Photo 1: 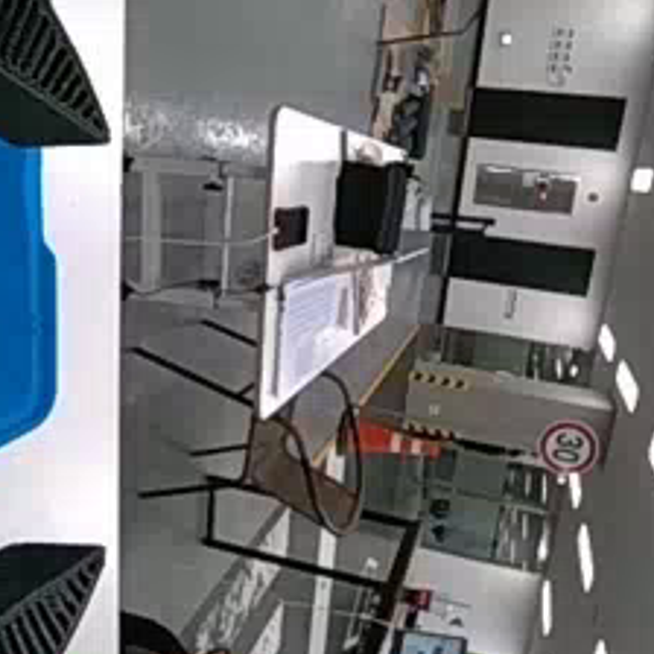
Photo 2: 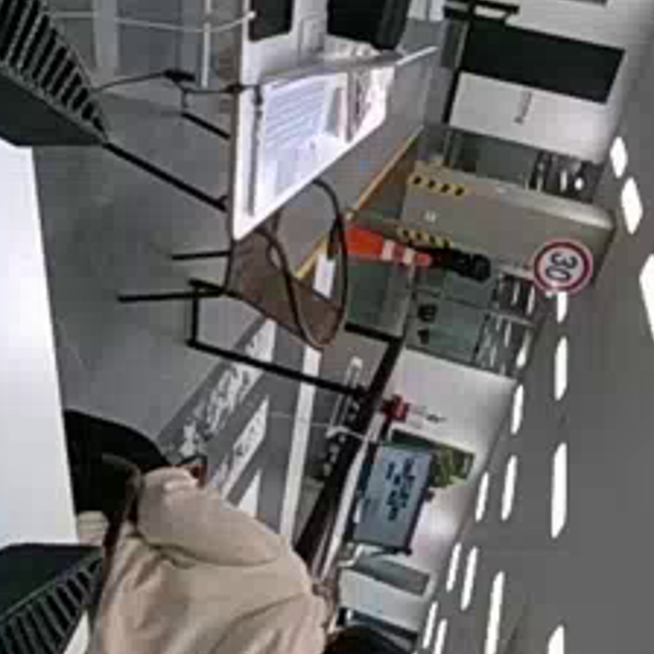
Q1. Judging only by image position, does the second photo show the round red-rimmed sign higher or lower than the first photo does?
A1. Higher.

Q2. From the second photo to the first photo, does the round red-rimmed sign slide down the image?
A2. Yes.

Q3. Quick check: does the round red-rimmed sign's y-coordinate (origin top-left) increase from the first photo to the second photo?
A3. No.

